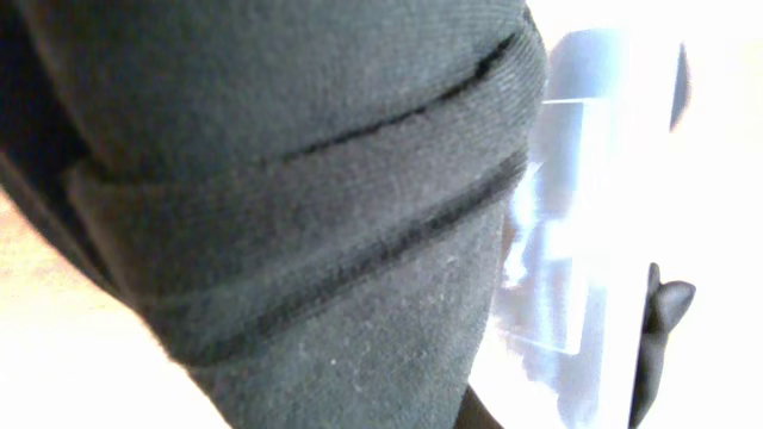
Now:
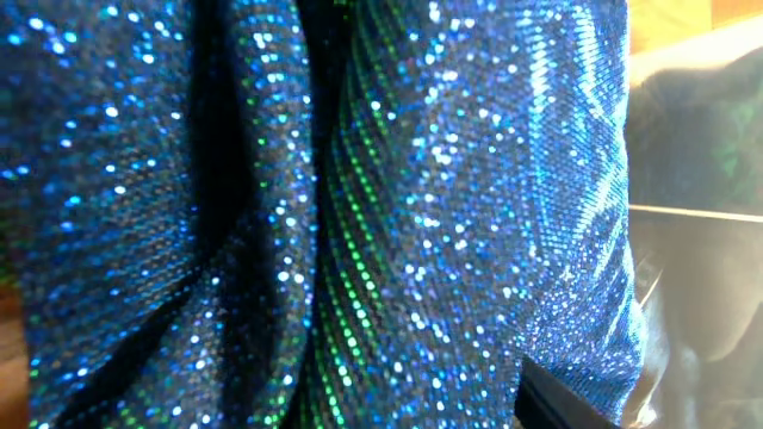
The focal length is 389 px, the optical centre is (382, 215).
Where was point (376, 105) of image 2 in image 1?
out of view
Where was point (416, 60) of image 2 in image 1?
out of view
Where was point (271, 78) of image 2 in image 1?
out of view
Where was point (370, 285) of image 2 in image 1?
out of view
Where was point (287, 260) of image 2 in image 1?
out of view
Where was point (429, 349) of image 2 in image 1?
out of view
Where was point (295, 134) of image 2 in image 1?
out of view
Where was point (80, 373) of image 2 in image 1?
out of view
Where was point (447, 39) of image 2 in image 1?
out of view
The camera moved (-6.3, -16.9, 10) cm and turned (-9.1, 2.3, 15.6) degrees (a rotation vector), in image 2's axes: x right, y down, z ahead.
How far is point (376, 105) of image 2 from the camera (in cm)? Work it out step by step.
In image 1: out of view, so can't triangulate
Depth by eye ≈ 6.1 cm
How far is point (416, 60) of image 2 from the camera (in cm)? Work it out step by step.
In image 1: out of view, so can't triangulate
Depth by eye ≈ 6.0 cm
